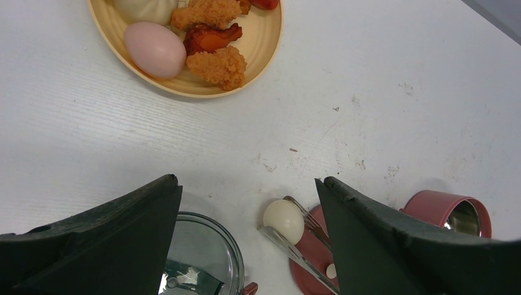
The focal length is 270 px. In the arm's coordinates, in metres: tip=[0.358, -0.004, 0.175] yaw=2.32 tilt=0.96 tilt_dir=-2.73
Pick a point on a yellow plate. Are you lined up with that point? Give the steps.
Yellow plate: at (261, 24)
Where the gripper would land if it went straight down: (192, 165)
Gap right in the image ≈ 0.077 m
Gap up in the image ≈ 0.170 m
Image right, in the arm's axes = (cos(yaw), sin(yaw)) = (cos(2.32), sin(2.32)) = (-0.681, 0.732)
Image up, in the arm's axes = (-sin(yaw), cos(yaw)) = (-0.732, -0.681)
Move = gap right × image right + gap up × image up = 0.077 × (-0.681, 0.732) + 0.170 × (-0.732, -0.681) = (-0.177, -0.059) m
Goal = tip + move = (0.358, -0.004) + (-0.177, -0.059) = (0.181, -0.063) m
Length of the move = √((-0.177)² + (-0.059)²) = 0.187 m
Lined up (within 0.02 m)? 0.187 ≥ 0.02, so no
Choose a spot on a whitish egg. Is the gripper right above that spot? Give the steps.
Whitish egg: at (282, 217)
Where the gripper would land if it went straight down: (192, 165)
Gap right in the image ≈ 0.098 m
Gap up in the image ≈ -0.061 m
Image right, in the arm's axes = (cos(yaw), sin(yaw)) = (cos(2.32), sin(2.32)) = (-0.681, 0.732)
Image up, in the arm's axes = (-sin(yaw), cos(yaw)) = (-0.732, -0.681)
Move = gap right × image right + gap up × image up = 0.098 × (-0.681, 0.732) + (-0.061) × (-0.732, -0.681) = (-0.022, 0.113) m
Goal = tip + move = (0.358, -0.004) + (-0.022, 0.113) = (0.336, 0.109) m
Length of the move = √((-0.022)² + 0.113²) = 0.115 m
Lined up (within 0.02 m)? 0.115 ≥ 0.02, so no
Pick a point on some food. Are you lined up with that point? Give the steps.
Food: at (219, 67)
Where the gripper would land if it went straight down: (192, 165)
Gap right in the image ≈ 0.016 m
Gap up in the image ≈ 0.100 m
Image right, in the arm's axes = (cos(yaw), sin(yaw)) = (cos(2.32), sin(2.32)) = (-0.681, 0.732)
Image up, in the arm's axes = (-sin(yaw), cos(yaw)) = (-0.732, -0.681)
Move = gap right × image right + gap up × image up = 0.016 × (-0.681, 0.732) + 0.100 × (-0.732, -0.681) = (-0.084, -0.056) m
Goal = tip + move = (0.358, -0.004) + (-0.084, -0.056) = (0.274, -0.060) m
Length of the move = √((-0.084)² + (-0.056)²) = 0.101 m
Lined up (within 0.02 m)? 0.101 ≥ 0.02, so no
